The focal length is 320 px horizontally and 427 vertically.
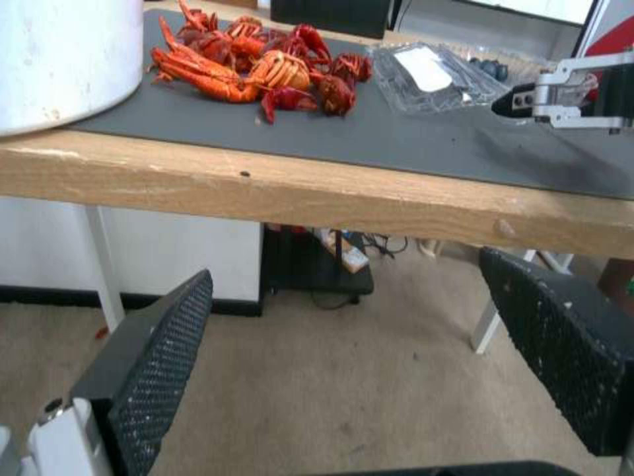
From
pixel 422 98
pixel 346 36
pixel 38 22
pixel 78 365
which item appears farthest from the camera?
pixel 78 365

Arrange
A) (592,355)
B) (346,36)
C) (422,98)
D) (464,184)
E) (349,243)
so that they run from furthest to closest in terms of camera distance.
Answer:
(349,243) → (346,36) → (422,98) → (464,184) → (592,355)

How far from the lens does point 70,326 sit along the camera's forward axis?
102.9cm

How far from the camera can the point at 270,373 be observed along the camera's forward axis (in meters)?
1.02

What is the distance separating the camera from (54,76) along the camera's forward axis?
0.17 metres

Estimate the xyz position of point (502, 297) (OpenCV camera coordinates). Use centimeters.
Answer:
(6.1, 1.3, 10.2)

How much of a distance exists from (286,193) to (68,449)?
0.14 m

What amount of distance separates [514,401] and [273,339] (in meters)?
0.84

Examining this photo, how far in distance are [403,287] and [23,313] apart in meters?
1.37

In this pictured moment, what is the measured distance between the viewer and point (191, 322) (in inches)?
4.08

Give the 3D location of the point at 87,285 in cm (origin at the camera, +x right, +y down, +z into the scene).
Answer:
(-74.2, 10.4, 105.2)

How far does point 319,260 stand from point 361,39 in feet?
2.55

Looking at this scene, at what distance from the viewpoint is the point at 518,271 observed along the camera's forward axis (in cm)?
9.4

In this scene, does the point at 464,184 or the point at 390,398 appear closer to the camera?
the point at 464,184

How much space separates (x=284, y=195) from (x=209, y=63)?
14.4 centimetres

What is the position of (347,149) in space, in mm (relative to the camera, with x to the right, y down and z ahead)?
(25, -51, 231)

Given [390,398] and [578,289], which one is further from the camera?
[390,398]

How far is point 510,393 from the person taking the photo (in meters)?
1.09

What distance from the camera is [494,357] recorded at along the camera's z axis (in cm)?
118.5

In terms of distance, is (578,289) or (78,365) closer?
(578,289)

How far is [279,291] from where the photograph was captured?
4.134 ft

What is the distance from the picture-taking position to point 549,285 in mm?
84

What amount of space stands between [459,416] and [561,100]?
0.94 metres
